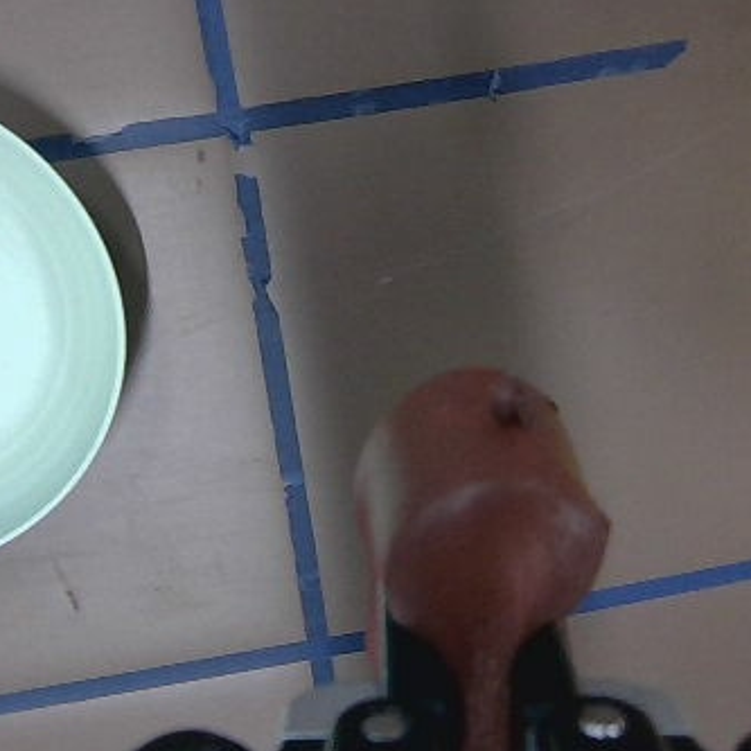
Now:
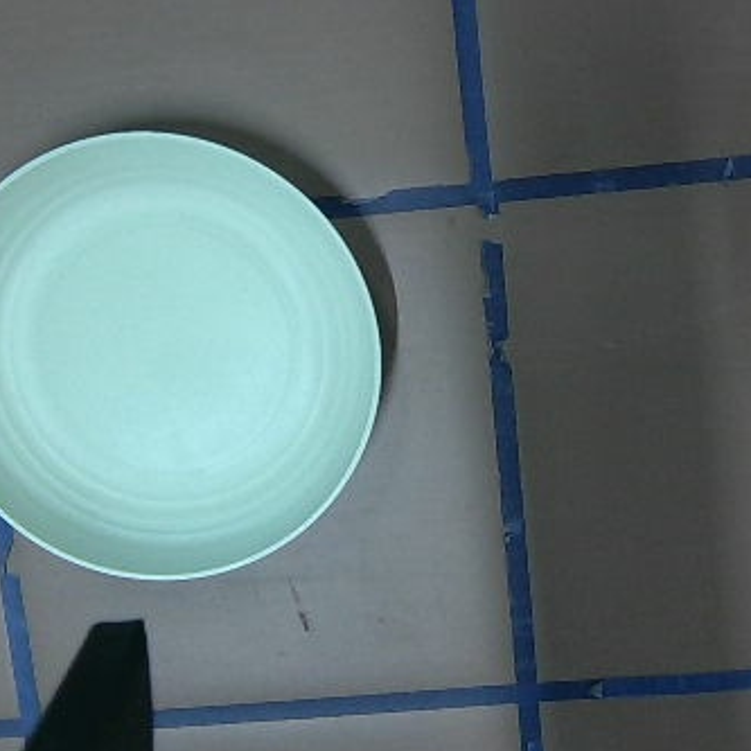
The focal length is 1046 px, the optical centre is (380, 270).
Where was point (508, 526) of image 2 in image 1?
[286, 479]
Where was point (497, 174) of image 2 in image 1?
[246, 101]
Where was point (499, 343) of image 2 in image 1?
[262, 286]
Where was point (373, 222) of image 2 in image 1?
[109, 161]
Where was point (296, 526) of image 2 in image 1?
[46, 504]
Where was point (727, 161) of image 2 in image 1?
[493, 74]
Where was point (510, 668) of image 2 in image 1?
[300, 625]
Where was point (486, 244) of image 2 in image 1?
[239, 179]
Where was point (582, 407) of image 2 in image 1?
[358, 347]
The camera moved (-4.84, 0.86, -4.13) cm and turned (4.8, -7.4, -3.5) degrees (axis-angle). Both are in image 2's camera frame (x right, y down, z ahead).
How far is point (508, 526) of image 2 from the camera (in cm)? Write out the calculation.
Same point in image 1: (286, 479)
Lens distortion: small
Corrected for the turn = (286, 479) rotated by (-4.8, 7.4, 3.5) degrees = (405, 569)
Shift in x = 405 − 508 = -103 px
Pixels from centre = 405 − 380 = 25 px
Depth = (focal length × move right − pixels from centre × move ahead) ÷ shift = (1046 × (-4.84) − 25 × (-4.13)) ÷ (-103) = (-5062.64 − (-103.25)) ÷ (-103) = -4959.39 ÷ (-103) = 48.1 cm
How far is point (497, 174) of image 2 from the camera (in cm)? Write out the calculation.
Same point in image 1: (246, 101)
Lens distortion: small
Corrected for the turn = (246, 101) rotated by (-4.8, 7.4, 3.5) degrees = (390, 187)
Shift in x = 390 − 497 = -107 px
Pixels from centre = 390 − 380 = 10 px
Depth = (focal length × move right − pixels from centre × move ahead) ÷ shift = (1046 × (-4.84) − 10 × (-4.13)) ÷ (-107) = (-5062.64 − (-41.3)) ÷ (-107) = -5021.34 ÷ (-107) = 46.9 cm
